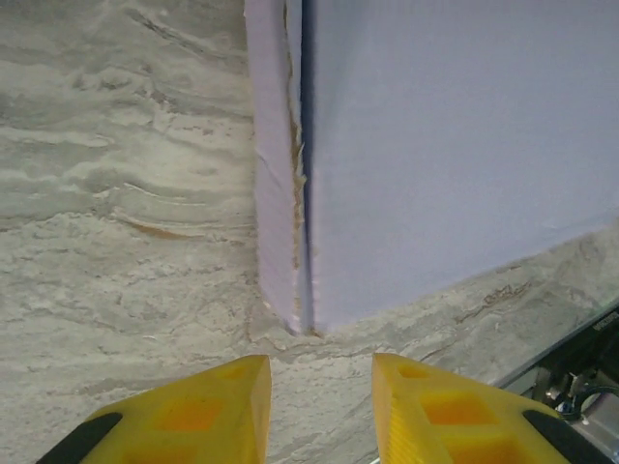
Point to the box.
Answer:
(445, 145)

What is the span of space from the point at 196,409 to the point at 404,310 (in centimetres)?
14.4

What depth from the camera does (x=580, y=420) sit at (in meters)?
0.421

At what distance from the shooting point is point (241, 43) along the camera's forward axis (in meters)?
0.112

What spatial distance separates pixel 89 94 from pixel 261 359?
0.080 m

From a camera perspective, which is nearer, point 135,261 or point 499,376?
point 135,261

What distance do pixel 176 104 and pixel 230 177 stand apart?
0.090 feet

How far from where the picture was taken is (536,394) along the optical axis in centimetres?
34.6

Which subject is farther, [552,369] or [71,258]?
[552,369]

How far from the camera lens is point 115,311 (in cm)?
11.9

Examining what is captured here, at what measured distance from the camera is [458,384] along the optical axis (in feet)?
0.236

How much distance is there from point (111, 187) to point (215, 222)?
3.3cm

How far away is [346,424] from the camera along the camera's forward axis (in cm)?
20.5

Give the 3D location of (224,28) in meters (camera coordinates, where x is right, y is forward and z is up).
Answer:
(-0.026, 0.108, 0.058)

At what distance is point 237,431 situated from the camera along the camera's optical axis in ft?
0.200

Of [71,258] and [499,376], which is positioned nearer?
[71,258]

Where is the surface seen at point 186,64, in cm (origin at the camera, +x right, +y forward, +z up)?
(-3.6, 10.6, 4.7)

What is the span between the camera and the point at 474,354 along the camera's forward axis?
0.835ft
